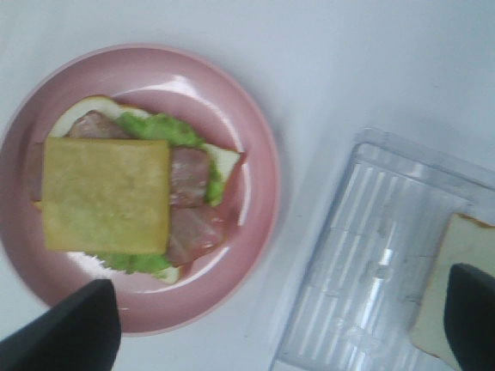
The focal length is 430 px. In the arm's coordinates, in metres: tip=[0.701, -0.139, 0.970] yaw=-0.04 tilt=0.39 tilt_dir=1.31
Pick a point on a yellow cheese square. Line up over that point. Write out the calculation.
Yellow cheese square: at (106, 188)
Going straight down, the gripper lands at: (243, 235)
Gap right in the image ~ -0.097 m
Gap up in the image ~ 0.035 m
Image right, in the arm's axes = (cos(yaw), sin(yaw)) = (cos(-0.04), sin(-0.04)) = (0.999, -0.040)
Image up, in the arm's axes = (-sin(yaw), cos(yaw)) = (0.040, 0.999)
Move = gap right * image right + gap up * image up = -0.097 * (0.999, -0.040) + 0.035 * (0.040, 0.999) = (-0.096, 0.039) m
Goal = tip + move = (0.701, -0.139) + (-0.096, 0.039) = (0.605, -0.100) m
Length of the move = sqrt((-0.096)**2 + 0.039**2) = 0.104 m
Lined up before moving (within 0.02 m)? 0.104 >= 0.02, so no
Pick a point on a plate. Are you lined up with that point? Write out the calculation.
Plate: at (157, 79)
Going straight down, the gripper lands at: (243, 235)
Gap right in the image ~ -0.066 m
Gap up in the image ~ 0.119 m
Image right, in the arm's axes = (cos(yaw), sin(yaw)) = (cos(-0.04), sin(-0.04)) = (0.999, -0.040)
Image up, in the arm's axes = (-sin(yaw), cos(yaw)) = (0.040, 0.999)
Move = gap right * image right + gap up * image up = -0.066 * (0.999, -0.040) + 0.119 * (0.040, 0.999) = (-0.061, 0.122) m
Goal = tip + move = (0.701, -0.139) + (-0.061, 0.122) = (0.640, -0.017) m
Length of the move = sqrt((-0.061)**2 + 0.122**2) = 0.136 m
Lined up (within 0.02 m)? 0.136 >= 0.02, so no
